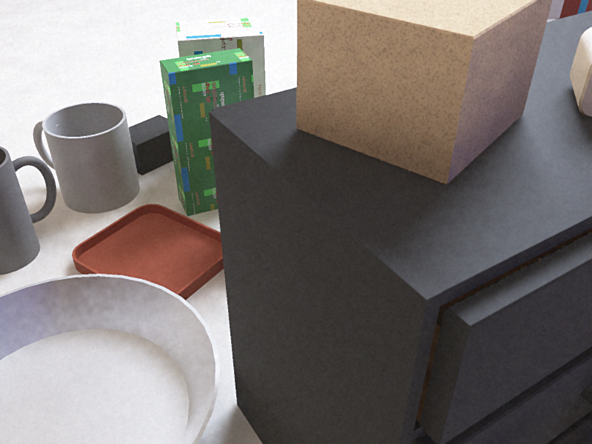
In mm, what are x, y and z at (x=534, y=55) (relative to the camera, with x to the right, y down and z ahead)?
(115, -81, 279)

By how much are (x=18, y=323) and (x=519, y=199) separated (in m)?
0.428

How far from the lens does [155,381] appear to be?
46.8cm

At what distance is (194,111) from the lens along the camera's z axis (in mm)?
588

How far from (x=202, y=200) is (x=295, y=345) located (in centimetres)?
37.2

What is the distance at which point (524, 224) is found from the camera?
0.744 ft

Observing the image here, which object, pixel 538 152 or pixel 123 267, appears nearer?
pixel 538 152

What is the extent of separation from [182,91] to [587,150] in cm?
40.0

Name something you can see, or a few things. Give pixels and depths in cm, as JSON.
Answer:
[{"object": "tray", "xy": [154, 250], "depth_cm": 60.3}, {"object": "mug", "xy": [16, 214], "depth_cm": 55.9}, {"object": "box", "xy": [190, 117], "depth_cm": 59.0}]

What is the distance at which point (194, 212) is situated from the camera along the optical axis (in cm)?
65.7

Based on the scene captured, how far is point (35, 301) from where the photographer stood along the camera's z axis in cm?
50.0

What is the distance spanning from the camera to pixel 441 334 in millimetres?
210

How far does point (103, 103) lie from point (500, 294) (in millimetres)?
574

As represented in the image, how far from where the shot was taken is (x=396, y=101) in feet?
0.804

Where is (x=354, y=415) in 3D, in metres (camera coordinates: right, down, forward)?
(0.027, 0.091, 0.272)

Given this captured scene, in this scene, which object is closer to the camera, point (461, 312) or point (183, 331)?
point (461, 312)

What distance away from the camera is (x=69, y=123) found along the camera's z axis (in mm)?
674

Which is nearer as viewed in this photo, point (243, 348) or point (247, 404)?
point (243, 348)
